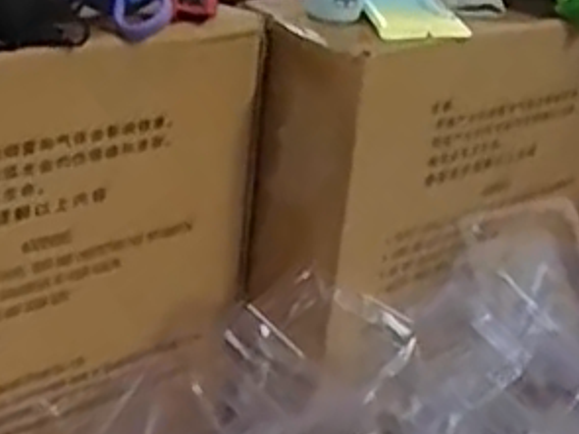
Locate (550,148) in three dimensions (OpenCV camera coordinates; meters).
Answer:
(0.177, -0.047, 0.769)

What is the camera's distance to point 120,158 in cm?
59.8

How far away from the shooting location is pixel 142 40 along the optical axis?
0.578 meters

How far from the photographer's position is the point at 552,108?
2.467 ft

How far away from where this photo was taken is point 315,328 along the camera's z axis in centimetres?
66.4

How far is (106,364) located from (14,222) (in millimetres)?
124

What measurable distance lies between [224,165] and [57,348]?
0.141m

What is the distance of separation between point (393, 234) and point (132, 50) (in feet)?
0.661

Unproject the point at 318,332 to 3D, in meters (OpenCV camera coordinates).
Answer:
(0.017, 0.068, 0.665)

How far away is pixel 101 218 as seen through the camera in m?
0.603

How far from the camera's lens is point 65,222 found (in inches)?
23.09

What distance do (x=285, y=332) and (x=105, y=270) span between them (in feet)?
0.378

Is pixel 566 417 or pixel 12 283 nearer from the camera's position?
pixel 12 283

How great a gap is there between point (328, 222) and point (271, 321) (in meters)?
0.066

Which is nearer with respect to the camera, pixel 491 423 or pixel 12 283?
pixel 12 283

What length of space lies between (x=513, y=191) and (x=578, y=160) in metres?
0.072

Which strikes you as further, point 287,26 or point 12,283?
point 287,26

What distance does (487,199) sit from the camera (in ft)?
2.428

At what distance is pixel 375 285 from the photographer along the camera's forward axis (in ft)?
2.228

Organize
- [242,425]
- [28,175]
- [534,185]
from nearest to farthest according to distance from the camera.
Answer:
[28,175] → [242,425] → [534,185]

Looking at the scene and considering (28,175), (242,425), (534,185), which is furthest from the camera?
(534,185)

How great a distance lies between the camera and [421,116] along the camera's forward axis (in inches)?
25.72

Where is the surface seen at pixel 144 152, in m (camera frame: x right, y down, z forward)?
(-0.079, -0.035, 0.607)
